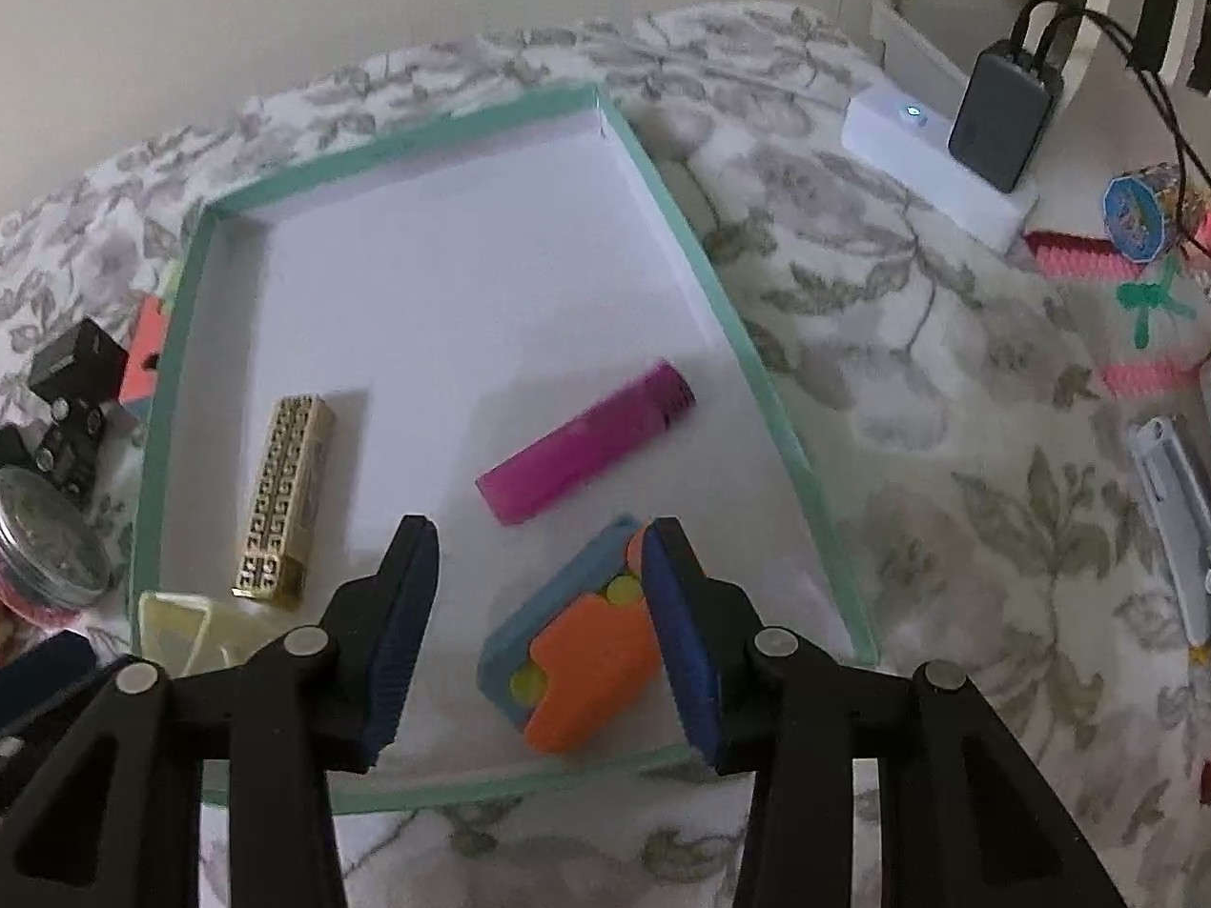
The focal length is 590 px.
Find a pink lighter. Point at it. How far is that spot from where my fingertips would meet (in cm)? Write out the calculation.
Where the fingertips would meet: pixel (538, 538), depth ≈ 12.9 cm
Pink lighter: pixel (586, 445), depth ≈ 19.5 cm
Ahead = object depth - fingertip depth = 19.5 - 12.9 = 6.6 cm
Right of the fingertips ≈ 1.7 cm
Down from the fingertips ≈ -1.4 cm
Straight-line distance = √(ahead² + right² + down²) = √(6.6² + 1.7² + (-1.4)²) = 7.0 cm
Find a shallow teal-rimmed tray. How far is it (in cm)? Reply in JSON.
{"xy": [753, 364], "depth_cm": 18.6}
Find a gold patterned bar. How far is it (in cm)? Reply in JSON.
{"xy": [286, 497], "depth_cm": 19.4}
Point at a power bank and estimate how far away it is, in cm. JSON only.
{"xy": [992, 135], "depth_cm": 19.9}
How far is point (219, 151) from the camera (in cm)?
38.4
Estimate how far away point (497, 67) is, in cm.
37.5
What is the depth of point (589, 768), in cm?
14.1
